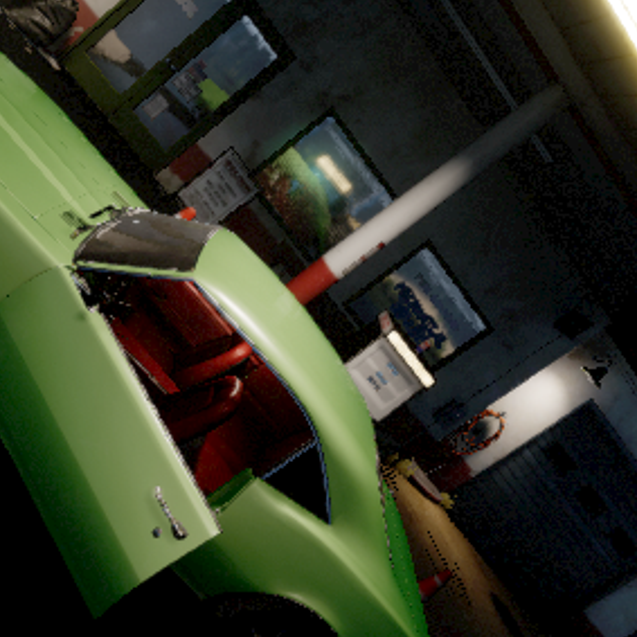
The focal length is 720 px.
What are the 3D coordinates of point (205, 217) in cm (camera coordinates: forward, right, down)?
(986, -154, -136)

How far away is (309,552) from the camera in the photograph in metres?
3.64

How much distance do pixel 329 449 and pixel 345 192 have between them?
700 centimetres

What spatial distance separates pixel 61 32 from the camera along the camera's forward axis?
9.27 m

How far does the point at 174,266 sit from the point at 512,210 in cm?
772

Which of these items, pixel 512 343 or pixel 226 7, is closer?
pixel 226 7

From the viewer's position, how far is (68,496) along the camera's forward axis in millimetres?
3019

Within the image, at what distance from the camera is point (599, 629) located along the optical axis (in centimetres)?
1341

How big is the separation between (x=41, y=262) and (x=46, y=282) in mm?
92

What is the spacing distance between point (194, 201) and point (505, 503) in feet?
25.1

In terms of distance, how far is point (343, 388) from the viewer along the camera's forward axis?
168 inches

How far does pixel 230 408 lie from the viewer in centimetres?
378

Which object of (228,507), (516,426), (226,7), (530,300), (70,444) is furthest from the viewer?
(516,426)

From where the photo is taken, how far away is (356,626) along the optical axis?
147 inches

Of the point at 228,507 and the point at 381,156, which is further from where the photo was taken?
the point at 381,156

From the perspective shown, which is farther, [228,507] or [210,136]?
[210,136]

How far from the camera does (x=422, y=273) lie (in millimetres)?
10619

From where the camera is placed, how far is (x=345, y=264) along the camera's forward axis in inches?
258

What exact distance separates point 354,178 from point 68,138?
613 cm

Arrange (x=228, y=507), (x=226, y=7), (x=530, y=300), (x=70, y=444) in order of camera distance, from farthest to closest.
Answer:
(x=530, y=300)
(x=226, y=7)
(x=228, y=507)
(x=70, y=444)

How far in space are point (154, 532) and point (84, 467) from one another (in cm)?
41

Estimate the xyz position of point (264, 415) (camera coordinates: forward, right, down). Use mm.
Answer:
(5244, -399, 716)

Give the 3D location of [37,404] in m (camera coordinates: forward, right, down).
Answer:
(3.11, -1.22, 0.37)
